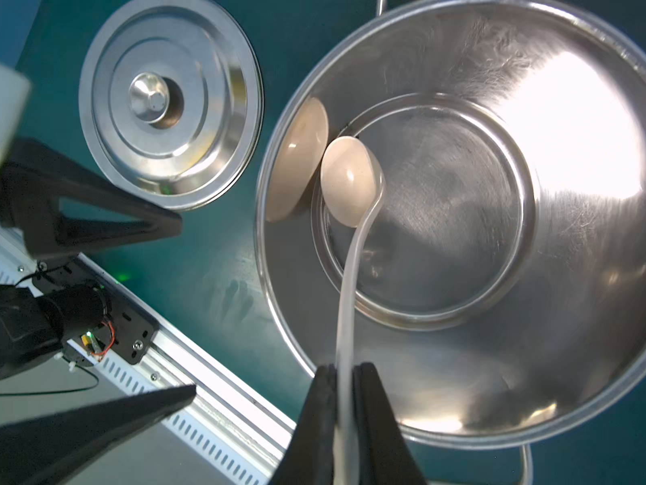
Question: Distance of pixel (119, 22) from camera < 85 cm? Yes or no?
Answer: Yes.

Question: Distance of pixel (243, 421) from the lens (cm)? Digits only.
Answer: 40

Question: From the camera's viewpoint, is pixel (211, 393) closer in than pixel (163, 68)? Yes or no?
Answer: No.

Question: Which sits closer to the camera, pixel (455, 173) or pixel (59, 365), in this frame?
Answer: pixel (455, 173)

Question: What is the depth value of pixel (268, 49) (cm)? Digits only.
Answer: 33

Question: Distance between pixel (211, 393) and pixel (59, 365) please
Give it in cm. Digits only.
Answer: 24

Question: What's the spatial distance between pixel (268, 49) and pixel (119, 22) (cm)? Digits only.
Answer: 21

